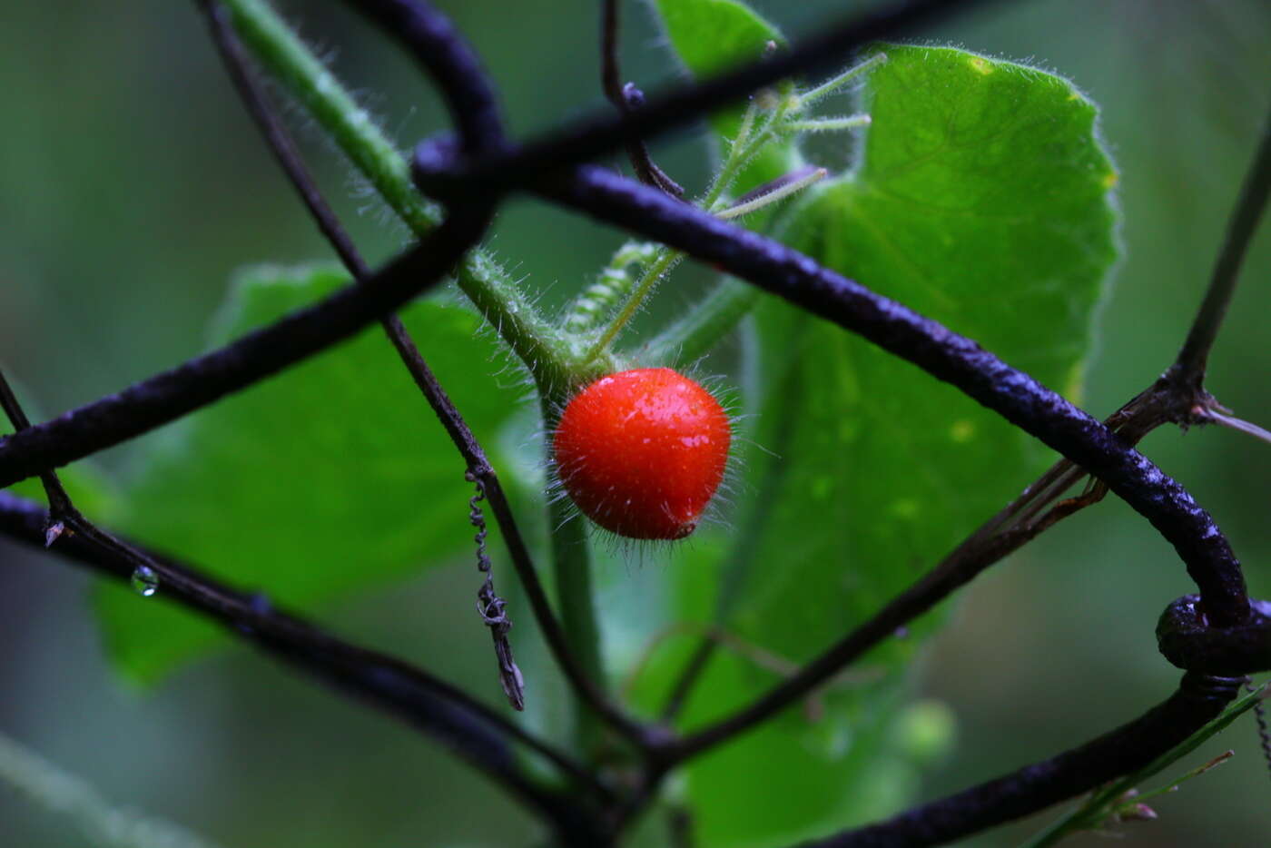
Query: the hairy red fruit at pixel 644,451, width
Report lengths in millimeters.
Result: 12 mm
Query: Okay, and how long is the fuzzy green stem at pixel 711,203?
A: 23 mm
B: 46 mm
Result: A
